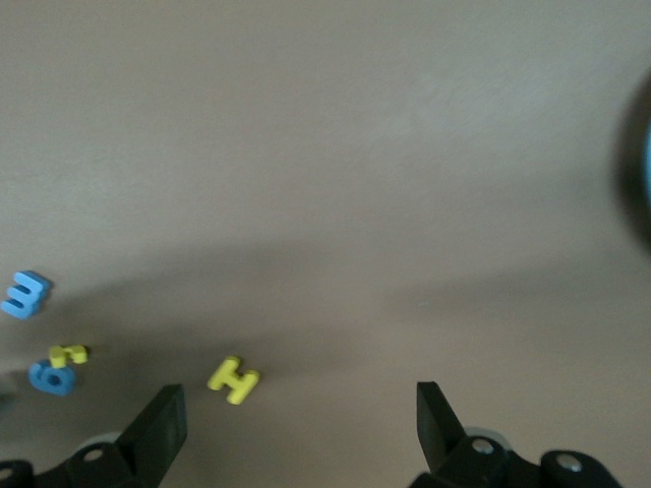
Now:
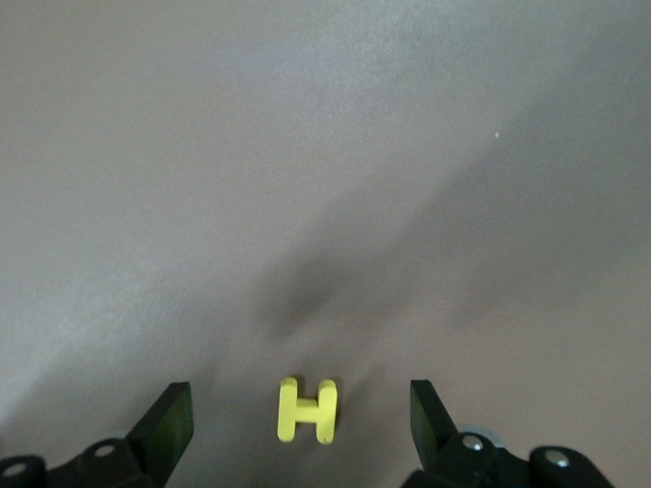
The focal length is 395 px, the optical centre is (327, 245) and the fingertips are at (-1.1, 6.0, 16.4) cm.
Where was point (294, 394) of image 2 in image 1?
[231, 367]
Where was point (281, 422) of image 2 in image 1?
[211, 379]
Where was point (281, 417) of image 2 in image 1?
[212, 377]
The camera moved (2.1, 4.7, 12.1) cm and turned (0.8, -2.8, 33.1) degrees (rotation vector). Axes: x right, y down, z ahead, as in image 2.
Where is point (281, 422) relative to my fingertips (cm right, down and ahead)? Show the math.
Match in image 1: (211, 379)
Lens distortion: small
Without the rotation = (211, 379) rotated by (-0.8, 2.8, -33.1) degrees = (323, 420)
Parallax in x = 323 - 281 = 42 px
Pixels from centre = 323 - 327 = -4 px
Depth = (focal length * move right - pixels from centre * move ahead) / parallax = (395 * 2.1 - (-4) * 12.1) / 42 = (829.5 - (-48.4)) / 42 = 877.9 / 42 = 20.9 cm
Right of the camera = (x - centre x) * depth / focal length = (281 - 327) * 20.9 / 395 = -2.4 cm
Down from the camera = (y - centre y) * depth / focal length = (422 - 245) * 20.9 / 395 = 9.4 cm
From the fingertips = (right, down, depth) - fingertips = (-2.4, 9.4, 20.9) - (-1.1, 6.0, 16.4) = (-1.3, 3.4, 4.5) cm
Would the fingertips close on that exact spot? no
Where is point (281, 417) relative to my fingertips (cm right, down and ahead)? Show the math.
Match in image 1: (212, 377)
Lens distortion: small
Without the rotation = (212, 377) rotated by (-0.8, 2.8, -33.1) degrees = (323, 418)
Parallax in x = 323 - 281 = 42 px
Pixels from centre = 323 - 327 = -4 px
Depth = (focal length * move right - pixels from centre * move ahead) / parallax = (395 * 2.1 - (-4) * 12.1) / 42 = (829.5 - (-48.4)) / 42 = 877.9 / 42 = 20.9 cm
Right of the camera = (x - centre x) * depth / focal length = (281 - 327) * 20.9 / 395 = -2.4 cm
Down from the camera = (y - centre y) * depth / focal length = (417 - 245) * 20.9 / 395 = 9.1 cm
From the fingertips = (right, down, depth) - fingertips = (-2.4, 9.1, 20.9) - (-1.1, 6.0, 16.4) = (-1.3, 3.1, 4.5) cm
Would the fingertips close on that exact spot? no
